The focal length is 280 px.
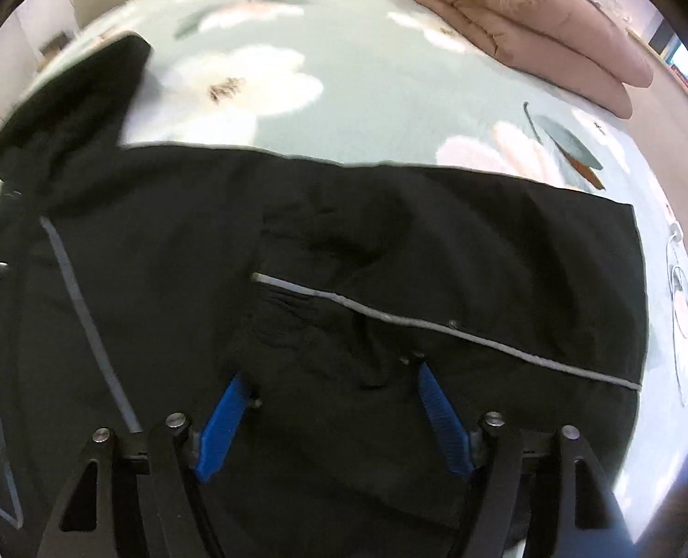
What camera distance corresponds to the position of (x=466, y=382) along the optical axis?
13.0 cm

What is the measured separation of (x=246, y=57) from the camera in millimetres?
251

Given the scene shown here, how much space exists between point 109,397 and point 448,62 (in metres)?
0.508

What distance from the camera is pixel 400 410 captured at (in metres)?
0.123

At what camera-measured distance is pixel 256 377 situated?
0.122 m

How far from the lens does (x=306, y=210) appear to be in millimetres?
148

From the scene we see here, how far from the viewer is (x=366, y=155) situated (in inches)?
8.11

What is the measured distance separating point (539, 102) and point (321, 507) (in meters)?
0.549

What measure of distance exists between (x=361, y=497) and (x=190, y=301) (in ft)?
0.430

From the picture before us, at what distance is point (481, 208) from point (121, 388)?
0.772 feet

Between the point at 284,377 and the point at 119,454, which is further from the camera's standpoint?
the point at 284,377

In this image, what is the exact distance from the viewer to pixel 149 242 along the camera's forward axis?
0.452ft

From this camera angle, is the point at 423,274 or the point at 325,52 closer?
the point at 423,274

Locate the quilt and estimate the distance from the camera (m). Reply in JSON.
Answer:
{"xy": [375, 97], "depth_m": 0.236}

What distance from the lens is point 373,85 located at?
24.5cm

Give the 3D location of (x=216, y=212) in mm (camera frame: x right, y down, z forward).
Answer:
(-72, -38, 148)

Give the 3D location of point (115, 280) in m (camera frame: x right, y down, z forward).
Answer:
(-0.135, -0.001, 0.129)

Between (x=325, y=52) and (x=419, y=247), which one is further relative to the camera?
(x=325, y=52)
